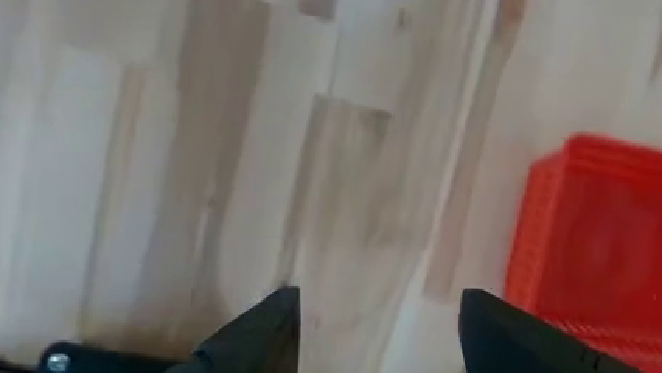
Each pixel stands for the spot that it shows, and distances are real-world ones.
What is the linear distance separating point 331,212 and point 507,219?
10.7 centimetres

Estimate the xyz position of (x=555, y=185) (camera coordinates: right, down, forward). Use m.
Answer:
(0.117, 0.000, 0.258)

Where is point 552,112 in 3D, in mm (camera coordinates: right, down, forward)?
(132, -44, 300)

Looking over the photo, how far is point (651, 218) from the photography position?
30.5 centimetres

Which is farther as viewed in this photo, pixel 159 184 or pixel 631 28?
pixel 631 28

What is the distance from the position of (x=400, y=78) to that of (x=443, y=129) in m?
0.04

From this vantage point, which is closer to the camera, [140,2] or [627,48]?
[140,2]

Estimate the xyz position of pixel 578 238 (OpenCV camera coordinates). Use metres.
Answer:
(0.152, 0.032, 0.301)

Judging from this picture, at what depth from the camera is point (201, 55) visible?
277 mm

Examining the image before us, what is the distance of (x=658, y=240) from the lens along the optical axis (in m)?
0.31

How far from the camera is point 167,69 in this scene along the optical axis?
0.904 feet

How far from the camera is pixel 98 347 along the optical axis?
0.911 feet

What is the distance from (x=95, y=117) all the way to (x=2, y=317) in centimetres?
12.1

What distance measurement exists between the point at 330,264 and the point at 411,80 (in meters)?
0.12

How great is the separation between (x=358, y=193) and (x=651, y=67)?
0.20m

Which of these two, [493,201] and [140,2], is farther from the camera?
[493,201]

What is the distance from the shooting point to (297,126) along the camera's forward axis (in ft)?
0.93

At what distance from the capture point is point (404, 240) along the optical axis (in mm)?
295

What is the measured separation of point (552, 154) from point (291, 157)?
144mm

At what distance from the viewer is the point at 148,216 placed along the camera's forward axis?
0.28 m

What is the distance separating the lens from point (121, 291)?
10.95 inches
